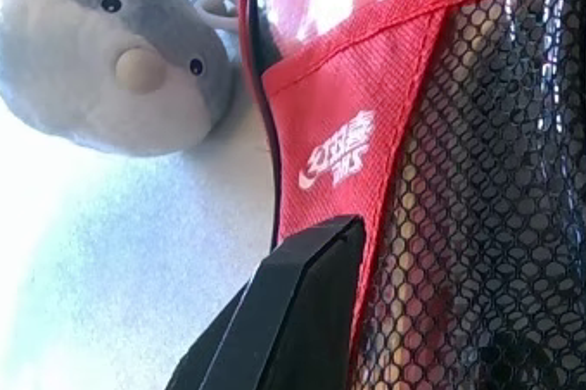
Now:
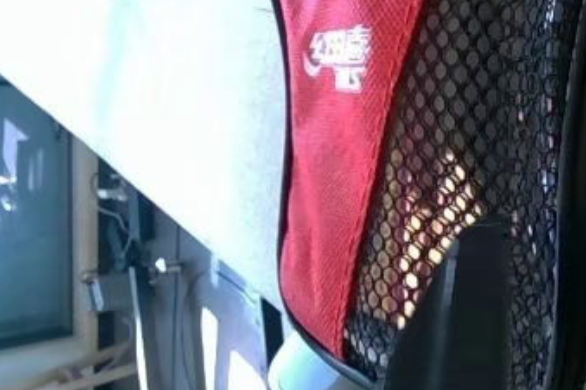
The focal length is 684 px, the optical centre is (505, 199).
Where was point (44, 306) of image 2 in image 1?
out of view
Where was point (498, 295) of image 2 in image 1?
on the gripper
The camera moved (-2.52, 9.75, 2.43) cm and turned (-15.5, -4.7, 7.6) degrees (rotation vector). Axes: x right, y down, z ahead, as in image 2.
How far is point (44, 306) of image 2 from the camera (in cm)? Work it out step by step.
Same point in image 1: out of view, so can't triangulate
Estimated depth ≈ 166.8 cm
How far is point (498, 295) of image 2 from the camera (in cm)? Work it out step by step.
Same point in image 1: it moves with the camera, so can't triangulate
Estimated depth ≈ 10.4 cm
